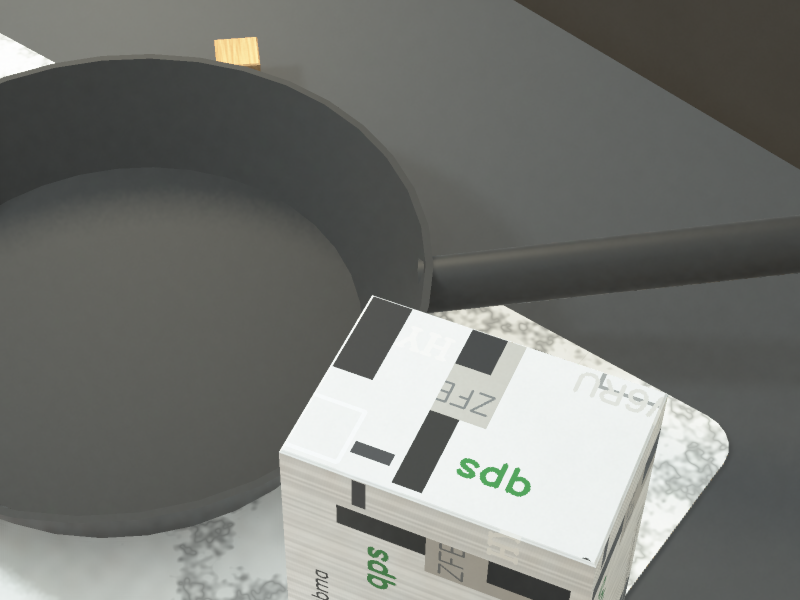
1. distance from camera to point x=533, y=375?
The distance between the lens and point x=533, y=375 is 46.9 centimetres.
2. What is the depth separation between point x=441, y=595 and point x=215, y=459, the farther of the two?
The front-to-back separation from point x=441, y=595 back to point x=215, y=459 is 16.9 centimetres.
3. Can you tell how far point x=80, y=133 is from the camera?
Point x=80, y=133 has a depth from the camera of 73.3 centimetres.
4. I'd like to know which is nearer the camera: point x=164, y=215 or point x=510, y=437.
Of point x=164, y=215 and point x=510, y=437, the lower depth value goes to point x=510, y=437.
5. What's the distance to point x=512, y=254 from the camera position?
From the viewpoint of this photo, point x=512, y=254 is 64.7 centimetres away.
